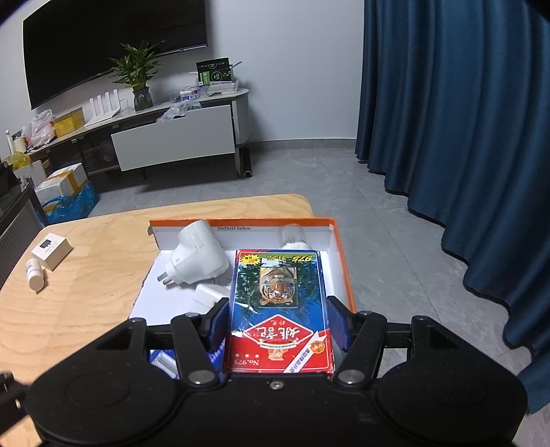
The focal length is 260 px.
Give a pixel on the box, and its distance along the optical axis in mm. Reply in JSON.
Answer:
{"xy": [340, 254], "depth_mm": 240}

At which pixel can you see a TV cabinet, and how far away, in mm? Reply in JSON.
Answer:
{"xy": [171, 137], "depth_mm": 1015}

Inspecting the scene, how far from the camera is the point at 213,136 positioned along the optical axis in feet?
3.431

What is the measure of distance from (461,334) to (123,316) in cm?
81.5

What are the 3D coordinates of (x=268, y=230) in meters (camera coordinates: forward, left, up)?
(0.290, 0.010, 0.014)

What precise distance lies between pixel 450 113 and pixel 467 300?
0.666 meters

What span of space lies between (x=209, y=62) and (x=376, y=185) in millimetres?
1125

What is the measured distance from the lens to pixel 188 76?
121.7 centimetres

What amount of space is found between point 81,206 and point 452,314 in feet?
5.565

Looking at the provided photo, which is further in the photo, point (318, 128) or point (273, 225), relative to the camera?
point (318, 128)

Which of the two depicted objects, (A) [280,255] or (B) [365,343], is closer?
(B) [365,343]

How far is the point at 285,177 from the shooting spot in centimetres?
131.3

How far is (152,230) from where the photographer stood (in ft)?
0.986

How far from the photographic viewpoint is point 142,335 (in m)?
0.073

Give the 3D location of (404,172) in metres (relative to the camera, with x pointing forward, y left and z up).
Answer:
(1.089, -0.604, 0.333)

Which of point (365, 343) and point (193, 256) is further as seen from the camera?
point (193, 256)

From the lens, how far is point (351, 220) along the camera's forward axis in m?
1.011

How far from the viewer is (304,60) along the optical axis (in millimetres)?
1214

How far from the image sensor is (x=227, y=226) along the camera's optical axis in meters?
0.291
